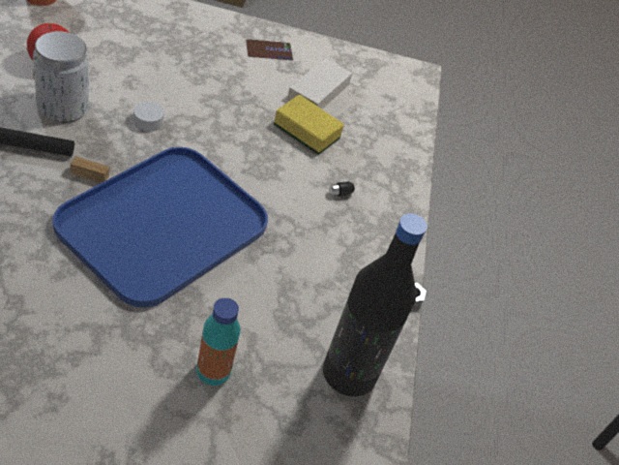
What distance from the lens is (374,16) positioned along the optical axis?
3020 mm

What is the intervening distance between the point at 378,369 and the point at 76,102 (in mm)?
640

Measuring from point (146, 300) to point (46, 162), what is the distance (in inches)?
12.10

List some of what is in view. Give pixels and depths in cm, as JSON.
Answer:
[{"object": "bottle", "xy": [374, 314], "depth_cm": 95.8}, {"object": "tray", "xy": [160, 225], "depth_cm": 121.6}]

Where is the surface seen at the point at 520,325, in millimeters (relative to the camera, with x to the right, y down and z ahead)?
(557, 246, 2181)

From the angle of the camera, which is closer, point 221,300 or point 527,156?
point 221,300

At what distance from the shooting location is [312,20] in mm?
2926

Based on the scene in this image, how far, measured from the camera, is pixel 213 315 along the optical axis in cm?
97.6

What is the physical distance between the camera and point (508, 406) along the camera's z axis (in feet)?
6.579

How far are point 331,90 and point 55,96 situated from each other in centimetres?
47.1

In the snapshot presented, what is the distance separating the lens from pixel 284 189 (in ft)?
4.329

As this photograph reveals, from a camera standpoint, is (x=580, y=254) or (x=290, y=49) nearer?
(x=290, y=49)

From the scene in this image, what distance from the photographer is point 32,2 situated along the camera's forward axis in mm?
1504

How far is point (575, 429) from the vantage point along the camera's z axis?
78.70 inches

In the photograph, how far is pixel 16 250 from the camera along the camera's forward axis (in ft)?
3.742

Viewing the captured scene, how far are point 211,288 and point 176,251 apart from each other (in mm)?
79

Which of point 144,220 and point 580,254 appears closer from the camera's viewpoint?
point 144,220

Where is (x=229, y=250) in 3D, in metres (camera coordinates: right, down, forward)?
(-0.115, 0.026, 1.195)
